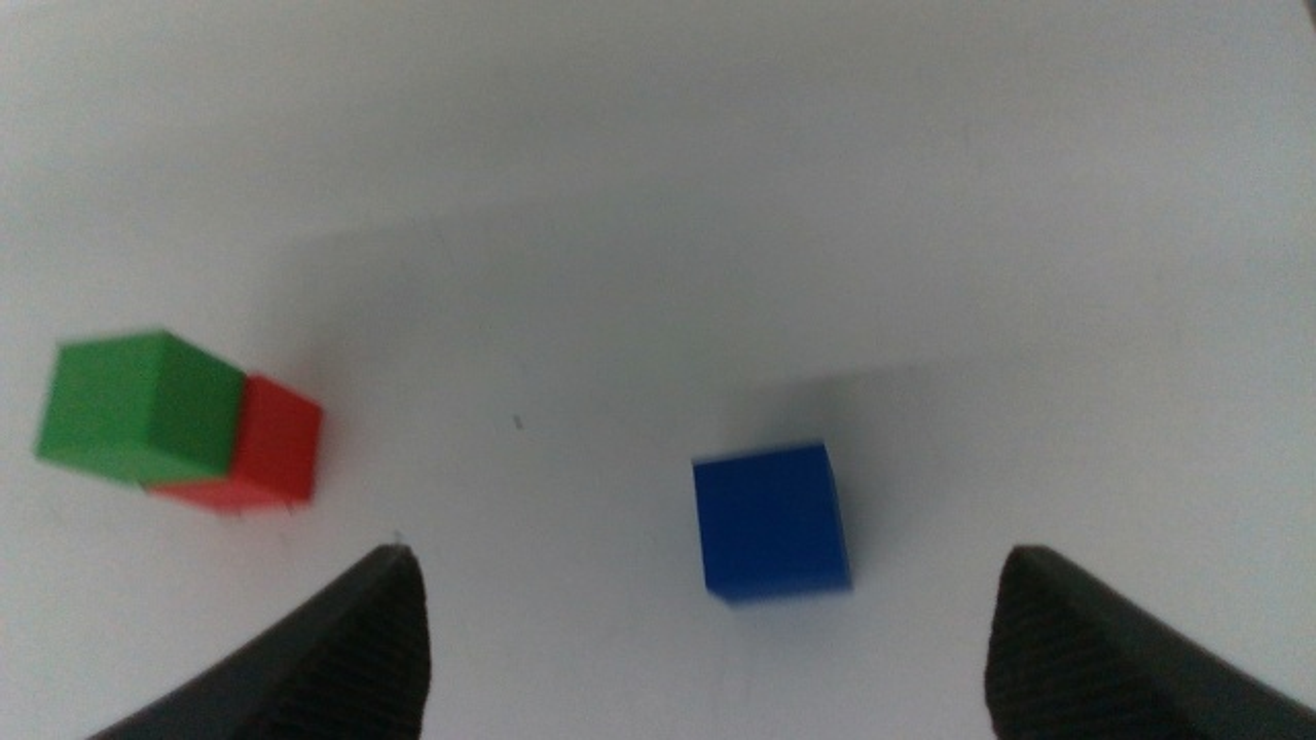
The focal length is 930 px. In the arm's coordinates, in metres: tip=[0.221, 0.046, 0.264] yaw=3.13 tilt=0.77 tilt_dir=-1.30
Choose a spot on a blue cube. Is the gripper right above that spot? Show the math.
Blue cube: pixel (765, 492)
Going straight down, the gripper lands at: (855, 698)
Error right in the image ≈ -0.022 m
Error up in the image ≈ 0.066 m
Image right, in the arm's axes = (cos(yaw), sin(yaw)) = (cos(3.13), sin(3.13)) = (-1.000, 0.012)
Image up, in the arm's axes = (-sin(yaw), cos(yaw)) = (-0.012, -1.000)
Move = error right × image right + error up × image up = -0.022 × (-1.000, 0.012) + 0.066 × (-0.012, -1.000) = (0.021, -0.066) m
New position = tip + move = (0.221, 0.046) + (0.021, -0.066) = (0.242, -0.020) m
Length of the move = √(0.021² + (-0.066)²) = 0.069 m
Lined up (within 0.02 m)? 0.069 ≥ 0.02, so no
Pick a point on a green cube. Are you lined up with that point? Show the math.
Green cube: pixel (138, 428)
Going straight down, the gripper lands at: (855, 698)
Error right in the image ≈ -0.249 m
Error up in the image ≈ 0.090 m
Image right, in the arm's axes = (cos(yaw), sin(yaw)) = (cos(3.13), sin(3.13)) = (-1.000, 0.012)
Image up, in the arm's axes = (-sin(yaw), cos(yaw)) = (-0.012, -1.000)
Move = error right × image right + error up × image up = -0.249 × (-1.000, 0.012) + 0.090 × (-0.012, -1.000) = (0.248, -0.093) m
New position = tip + move = (0.221, 0.046) + (0.248, -0.093) = (0.469, -0.047) m
Length of the move = √(0.248² + (-0.093)²) = 0.265 m
Lined up (within 0.02 m)? 0.265 ≥ 0.02, so no
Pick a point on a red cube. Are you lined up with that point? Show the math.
Red cube: pixel (272, 471)
Going straight down, the gripper lands at: (855, 698)
Error right in the image ≈ -0.243 m
Error up in the image ≈ 0.091 m
Image right, in the arm's axes = (cos(yaw), sin(yaw)) = (cos(3.13), sin(3.13)) = (-1.000, 0.012)
Image up, in the arm's axes = (-sin(yaw), cos(yaw)) = (-0.012, -1.000)
Move = error right × image right + error up × image up = -0.243 × (-1.000, 0.012) + 0.091 × (-0.012, -1.000) = (0.242, -0.094) m
New position = tip + move = (0.221, 0.046) + (0.242, -0.094) = (0.463, -0.048) m
Length of the move = √(0.242² + (-0.094)²) = 0.260 m
Lined up (within 0.02 m)? 0.260 ≥ 0.02, so no
